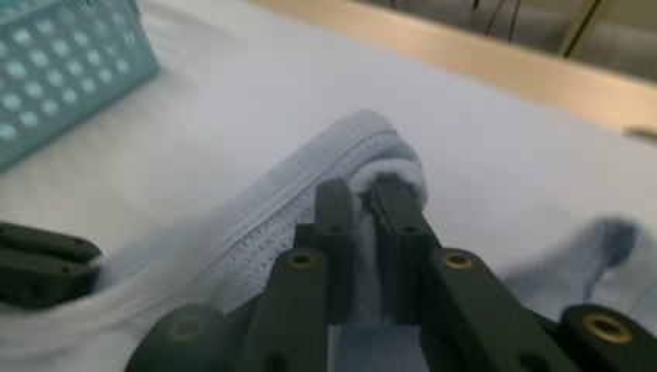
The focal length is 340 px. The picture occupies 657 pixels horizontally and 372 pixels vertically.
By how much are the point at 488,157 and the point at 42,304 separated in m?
0.248

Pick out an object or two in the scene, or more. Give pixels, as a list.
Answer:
- ribbed band (310, 166)

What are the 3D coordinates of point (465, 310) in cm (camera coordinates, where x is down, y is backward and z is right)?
(2.1, -5.6, 2.3)

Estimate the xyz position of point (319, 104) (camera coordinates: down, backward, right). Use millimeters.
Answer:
(-62, -260, -6)

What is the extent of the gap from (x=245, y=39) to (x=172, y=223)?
0.204 meters

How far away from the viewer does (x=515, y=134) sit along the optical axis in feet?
0.754

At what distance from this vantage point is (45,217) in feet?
0.689

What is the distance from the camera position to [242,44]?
31.8 centimetres

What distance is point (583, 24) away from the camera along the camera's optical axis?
1.105 m

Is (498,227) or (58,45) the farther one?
(58,45)

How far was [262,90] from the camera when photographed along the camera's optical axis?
27.4cm

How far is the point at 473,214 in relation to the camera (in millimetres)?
195

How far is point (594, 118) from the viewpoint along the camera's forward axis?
0.860 ft

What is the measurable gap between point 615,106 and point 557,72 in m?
0.055

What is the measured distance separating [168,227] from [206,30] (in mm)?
229

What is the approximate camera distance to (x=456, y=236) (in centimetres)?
18.7

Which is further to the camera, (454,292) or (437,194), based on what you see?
(437,194)

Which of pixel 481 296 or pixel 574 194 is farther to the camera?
pixel 574 194
